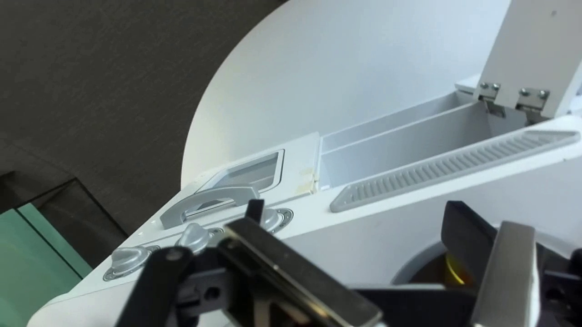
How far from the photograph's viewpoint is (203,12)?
1.358 meters

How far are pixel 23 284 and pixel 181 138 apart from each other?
871mm

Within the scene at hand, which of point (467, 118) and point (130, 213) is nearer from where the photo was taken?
point (467, 118)

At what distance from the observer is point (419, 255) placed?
25.0 cm

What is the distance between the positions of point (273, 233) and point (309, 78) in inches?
17.70

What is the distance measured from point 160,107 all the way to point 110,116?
0.847 feet

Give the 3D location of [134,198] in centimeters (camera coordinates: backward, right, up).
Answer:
(-169.0, -80.1, -16.6)

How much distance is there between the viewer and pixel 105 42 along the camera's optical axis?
144.9 cm

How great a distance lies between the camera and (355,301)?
3.00 inches

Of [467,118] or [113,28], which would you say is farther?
[113,28]

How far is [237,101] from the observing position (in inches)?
27.27

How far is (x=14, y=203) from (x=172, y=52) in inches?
48.22

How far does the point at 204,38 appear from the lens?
4.564 ft

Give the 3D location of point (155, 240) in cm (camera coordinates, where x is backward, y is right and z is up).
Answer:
(-38.4, -15.7, -8.6)

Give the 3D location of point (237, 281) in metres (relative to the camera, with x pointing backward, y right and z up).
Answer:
(-0.108, -0.018, -0.038)

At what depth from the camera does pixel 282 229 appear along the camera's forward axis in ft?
0.915

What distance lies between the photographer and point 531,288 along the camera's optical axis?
0.086m

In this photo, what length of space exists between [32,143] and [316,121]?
5.400ft

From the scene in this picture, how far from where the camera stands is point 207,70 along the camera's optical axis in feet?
4.705

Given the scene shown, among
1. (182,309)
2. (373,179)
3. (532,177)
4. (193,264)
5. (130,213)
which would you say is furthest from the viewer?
(130,213)

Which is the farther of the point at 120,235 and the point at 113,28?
the point at 120,235

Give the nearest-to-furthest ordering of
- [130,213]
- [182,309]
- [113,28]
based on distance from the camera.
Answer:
[182,309]
[113,28]
[130,213]

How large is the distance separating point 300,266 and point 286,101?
60.9 centimetres
